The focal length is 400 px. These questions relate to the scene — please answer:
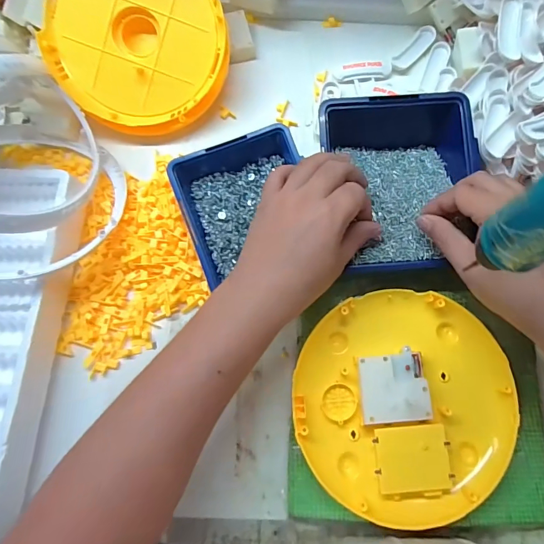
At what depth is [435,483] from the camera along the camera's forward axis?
31.9cm

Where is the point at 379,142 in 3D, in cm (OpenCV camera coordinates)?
(11.7, -14.2, 41.2)

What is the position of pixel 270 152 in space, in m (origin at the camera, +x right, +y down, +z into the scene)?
(0.000, -0.124, 0.404)

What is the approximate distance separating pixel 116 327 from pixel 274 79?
0.326 m

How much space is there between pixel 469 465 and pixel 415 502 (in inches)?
2.27

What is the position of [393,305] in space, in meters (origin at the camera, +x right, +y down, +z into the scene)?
(0.115, 0.031, 0.365)

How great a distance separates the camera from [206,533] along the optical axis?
37.5cm

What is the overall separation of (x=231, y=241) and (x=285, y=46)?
266 millimetres

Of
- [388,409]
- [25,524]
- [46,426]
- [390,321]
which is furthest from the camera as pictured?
[46,426]

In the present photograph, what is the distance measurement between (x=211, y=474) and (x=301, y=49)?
471mm

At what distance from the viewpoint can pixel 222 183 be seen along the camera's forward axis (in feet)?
1.321

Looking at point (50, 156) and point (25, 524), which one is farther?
point (50, 156)

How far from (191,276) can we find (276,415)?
156 mm

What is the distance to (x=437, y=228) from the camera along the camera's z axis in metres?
0.323

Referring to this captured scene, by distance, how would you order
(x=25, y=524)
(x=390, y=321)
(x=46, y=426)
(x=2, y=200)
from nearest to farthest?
(x=25, y=524)
(x=390, y=321)
(x=46, y=426)
(x=2, y=200)

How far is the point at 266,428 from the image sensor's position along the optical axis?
379 mm

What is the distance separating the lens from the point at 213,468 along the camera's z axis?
0.388 meters

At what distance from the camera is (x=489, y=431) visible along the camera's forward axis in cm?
33.1

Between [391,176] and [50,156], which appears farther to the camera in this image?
[50,156]

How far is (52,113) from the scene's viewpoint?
0.459 metres

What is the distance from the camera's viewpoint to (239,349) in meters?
0.286

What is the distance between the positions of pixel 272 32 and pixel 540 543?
59.2 centimetres
